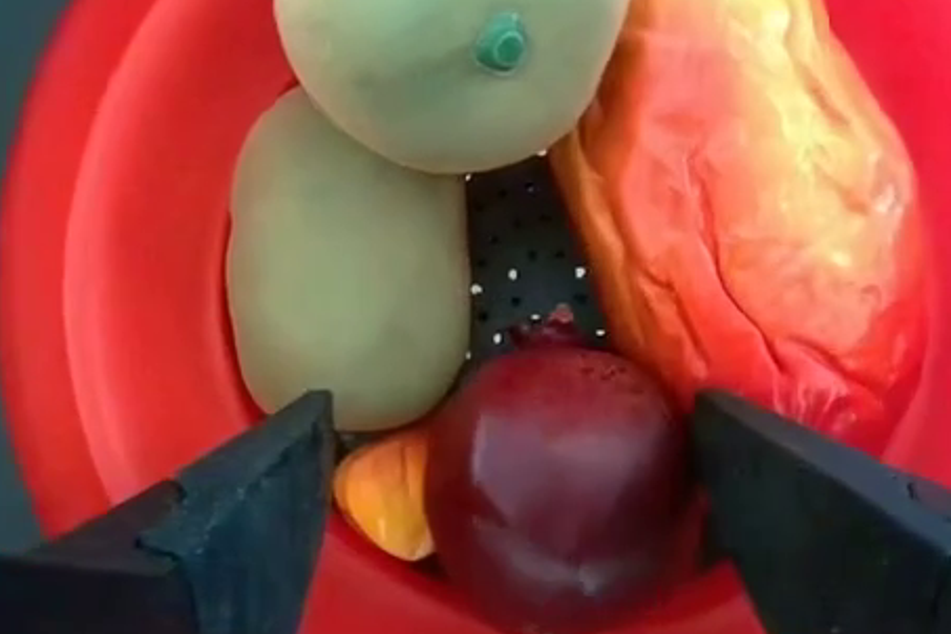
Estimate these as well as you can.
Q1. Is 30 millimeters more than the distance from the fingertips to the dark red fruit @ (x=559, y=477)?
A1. yes

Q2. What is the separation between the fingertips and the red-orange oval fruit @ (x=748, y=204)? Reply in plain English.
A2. Measured from the fingertips, the red-orange oval fruit @ (x=748, y=204) is 4.9 centimeters away.

